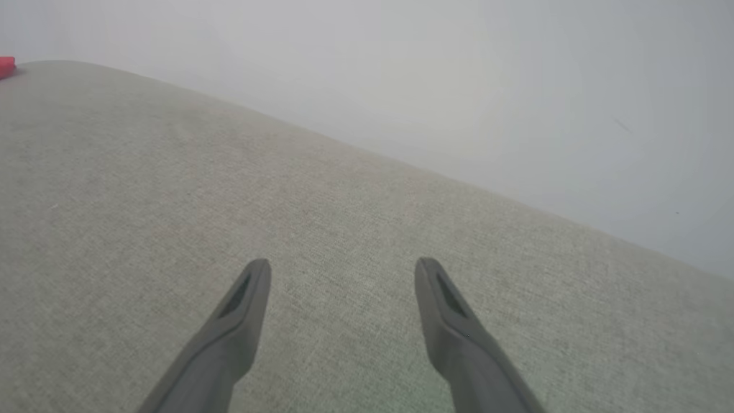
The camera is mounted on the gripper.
Query: Depth to the spot at pixel [497, 28], please. Give it in centimetres. Round it. Tell me briefly.
Result: Roughly 33cm from the viewpoint.
Query: I need to know if the spot at pixel [536, 129] is closer than 90cm to the camera. True or false?
Result: True.
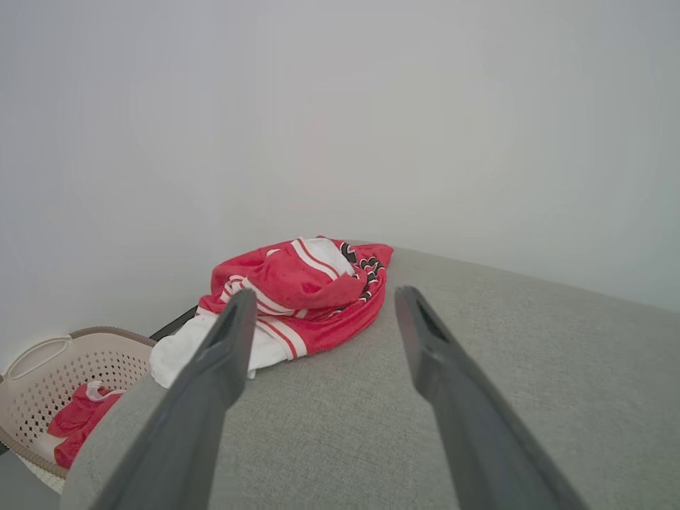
Query: Depth to the spot at pixel [368, 84], please. Give it in centimetres. Round it. Tell me briefly.
Result: Roughly 64cm from the viewpoint.
Query: I need to know if the spot at pixel [76, 97] is closer than 30cm to the camera. True or false?
Result: False.
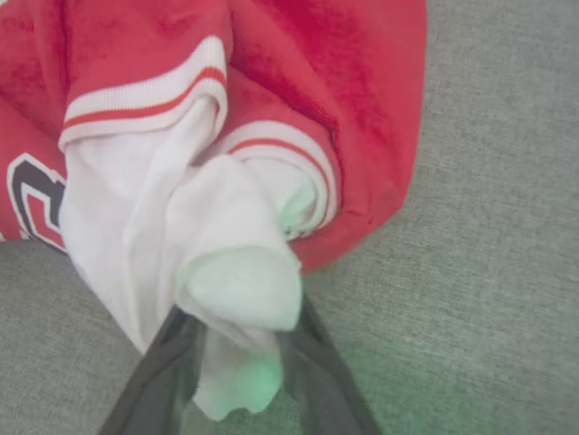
Query: Depth to the spot at pixel [119, 155], please. Give it in centimetres. Round it. Tell me briefly.
Result: Roughly 9cm from the viewpoint.
Query: I need to know if the spot at pixel [279, 47] is closer than 6.9cm to the camera. True or false?
Result: False.
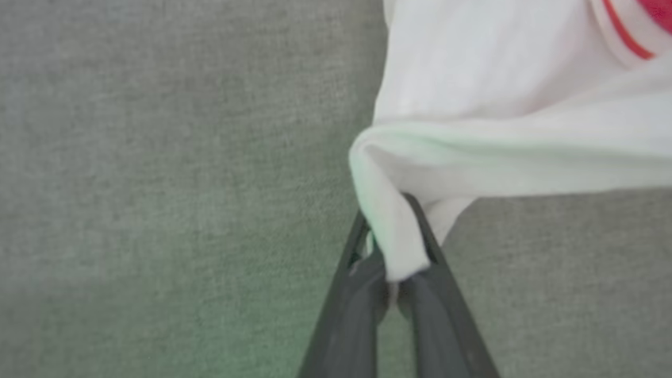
Query: Depth to the spot at pixel [169, 160], please. Give it in centimetres. Round it. Tell me briefly.
Result: Roughly 12cm from the viewpoint.
Query: I need to know if the spot at pixel [631, 44] is closer than 20cm to the camera. True or false?
Result: True.
